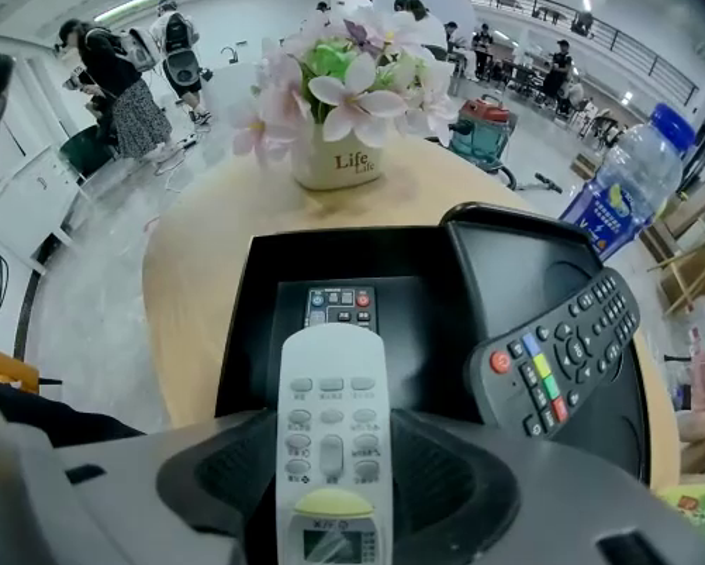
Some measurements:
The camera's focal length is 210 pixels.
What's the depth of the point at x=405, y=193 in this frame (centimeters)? ~25.8 cm
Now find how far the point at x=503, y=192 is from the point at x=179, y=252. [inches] ~17.3 in
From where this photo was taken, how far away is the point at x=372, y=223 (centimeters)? ~22.5 cm
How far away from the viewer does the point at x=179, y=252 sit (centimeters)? ~19.8 cm
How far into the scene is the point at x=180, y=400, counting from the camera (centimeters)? ~11.8 cm
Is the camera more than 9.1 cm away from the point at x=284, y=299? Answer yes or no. Yes
